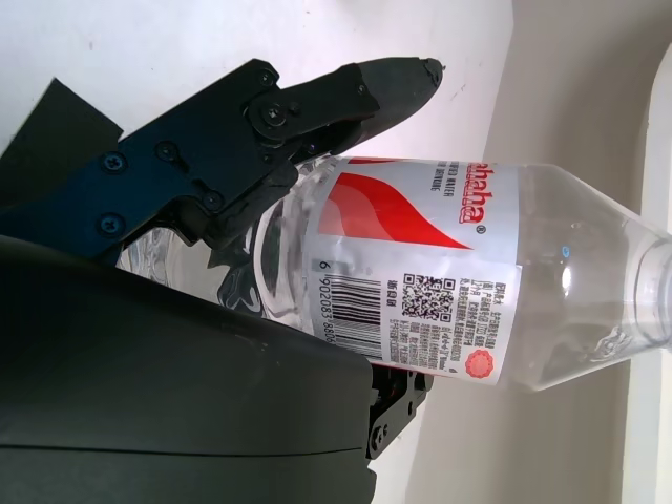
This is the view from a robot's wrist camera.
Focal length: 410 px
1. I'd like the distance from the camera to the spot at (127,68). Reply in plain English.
16.8 centimetres, roughly.
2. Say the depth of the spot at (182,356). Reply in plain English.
It's 5.8 centimetres away.
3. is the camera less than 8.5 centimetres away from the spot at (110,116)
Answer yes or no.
No
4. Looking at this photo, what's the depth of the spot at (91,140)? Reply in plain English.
15.8 centimetres from the camera.
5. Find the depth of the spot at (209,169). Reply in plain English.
That's 7.8 centimetres.
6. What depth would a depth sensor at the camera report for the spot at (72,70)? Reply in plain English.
About 15.0 centimetres from the camera.
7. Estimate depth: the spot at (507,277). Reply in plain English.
Estimated at 8.5 centimetres.
